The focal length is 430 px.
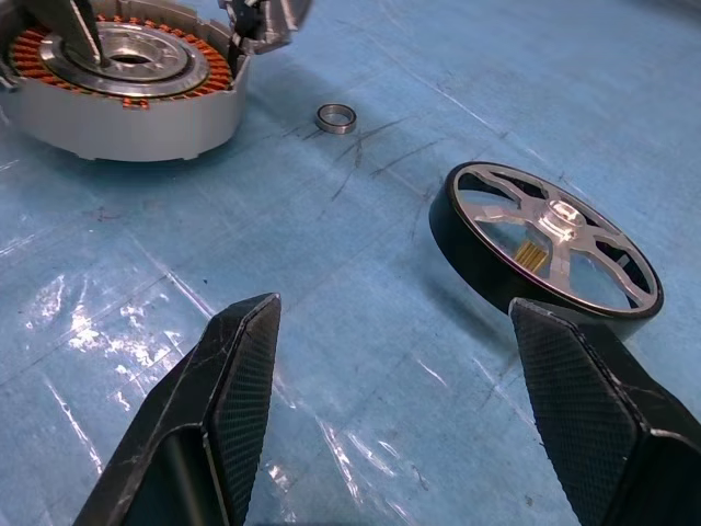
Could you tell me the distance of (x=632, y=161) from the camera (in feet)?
0.75

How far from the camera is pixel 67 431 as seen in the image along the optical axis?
0.374ft

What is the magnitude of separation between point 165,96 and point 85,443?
0.12m

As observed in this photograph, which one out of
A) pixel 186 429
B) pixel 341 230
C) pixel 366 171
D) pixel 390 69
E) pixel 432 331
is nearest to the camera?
pixel 186 429

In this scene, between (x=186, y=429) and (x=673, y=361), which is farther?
(x=673, y=361)

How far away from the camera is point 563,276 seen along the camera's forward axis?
0.14 metres

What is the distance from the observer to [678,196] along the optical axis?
0.21m

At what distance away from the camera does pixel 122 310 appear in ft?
0.45

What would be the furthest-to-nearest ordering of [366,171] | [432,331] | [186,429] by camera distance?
[366,171] > [432,331] > [186,429]

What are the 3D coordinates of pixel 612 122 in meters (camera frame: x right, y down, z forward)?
(0.155, -0.082, 0.249)

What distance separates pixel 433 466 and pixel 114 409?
0.09 metres

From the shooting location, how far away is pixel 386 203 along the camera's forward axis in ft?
0.60

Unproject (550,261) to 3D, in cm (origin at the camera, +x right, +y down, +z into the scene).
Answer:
(7.1, -0.1, 15.0)

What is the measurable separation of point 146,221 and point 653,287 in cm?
18.3

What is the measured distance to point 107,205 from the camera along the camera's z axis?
162 mm

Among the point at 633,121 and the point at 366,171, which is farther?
the point at 633,121

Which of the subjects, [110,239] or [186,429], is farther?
[110,239]

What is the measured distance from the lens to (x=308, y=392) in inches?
5.14

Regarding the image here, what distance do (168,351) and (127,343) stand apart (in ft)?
0.04

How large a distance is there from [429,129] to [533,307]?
0.479ft

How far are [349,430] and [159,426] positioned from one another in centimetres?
7.5

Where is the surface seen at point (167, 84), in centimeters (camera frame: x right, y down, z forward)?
(-6.8, -6.8, 16.4)

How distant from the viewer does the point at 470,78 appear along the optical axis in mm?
257
